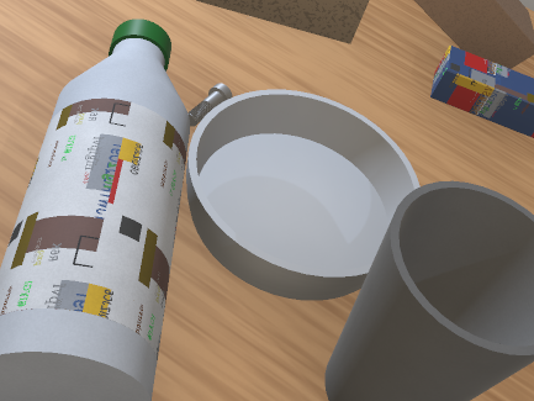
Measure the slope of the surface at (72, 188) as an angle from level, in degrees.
20 deg
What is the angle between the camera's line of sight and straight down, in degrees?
42 deg
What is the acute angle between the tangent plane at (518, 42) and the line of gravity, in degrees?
0 deg
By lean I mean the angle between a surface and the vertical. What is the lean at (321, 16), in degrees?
0 deg
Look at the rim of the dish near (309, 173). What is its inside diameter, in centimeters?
11.0 cm
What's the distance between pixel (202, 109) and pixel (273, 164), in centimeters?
4.8 cm
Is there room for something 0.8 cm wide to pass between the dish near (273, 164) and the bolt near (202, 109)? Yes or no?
yes
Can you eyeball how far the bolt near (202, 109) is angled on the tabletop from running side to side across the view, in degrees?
58 deg
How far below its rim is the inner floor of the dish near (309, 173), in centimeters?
2.5 cm
